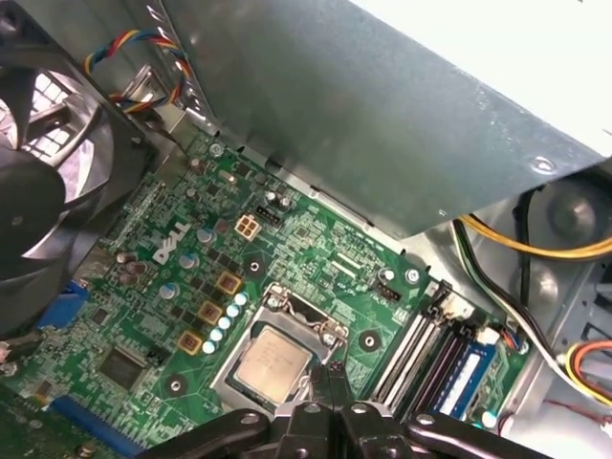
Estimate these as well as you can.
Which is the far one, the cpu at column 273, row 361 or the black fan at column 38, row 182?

The cpu.

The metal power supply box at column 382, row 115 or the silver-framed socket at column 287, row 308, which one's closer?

The metal power supply box.

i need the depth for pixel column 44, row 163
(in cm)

Approximately 11.7 centimetres.

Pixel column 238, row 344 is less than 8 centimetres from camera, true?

No.

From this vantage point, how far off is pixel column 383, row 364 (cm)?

Approximately 20.8 centimetres.

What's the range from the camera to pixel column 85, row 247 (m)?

Approximately 0.160 metres.

